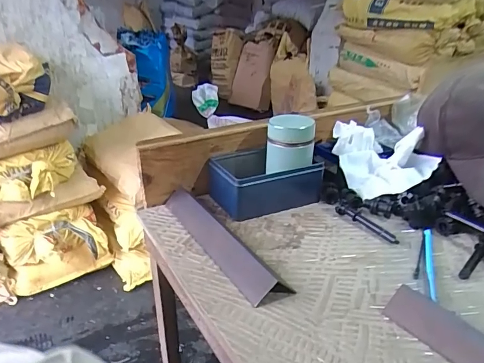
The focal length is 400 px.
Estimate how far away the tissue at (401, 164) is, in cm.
61.1
